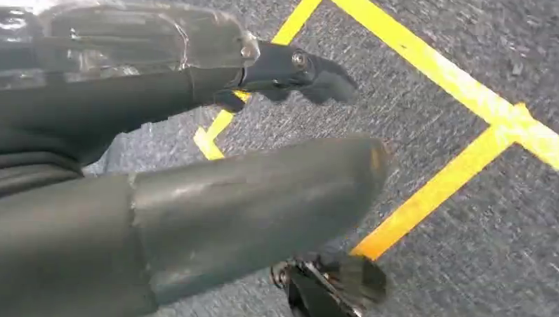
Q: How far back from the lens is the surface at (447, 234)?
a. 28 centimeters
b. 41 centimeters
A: b.
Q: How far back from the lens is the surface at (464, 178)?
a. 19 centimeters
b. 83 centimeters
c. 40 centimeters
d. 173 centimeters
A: c.
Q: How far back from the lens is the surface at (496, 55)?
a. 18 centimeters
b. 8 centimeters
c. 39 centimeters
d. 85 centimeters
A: c.
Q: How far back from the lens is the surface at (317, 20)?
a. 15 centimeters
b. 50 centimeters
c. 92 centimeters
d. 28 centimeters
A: b.
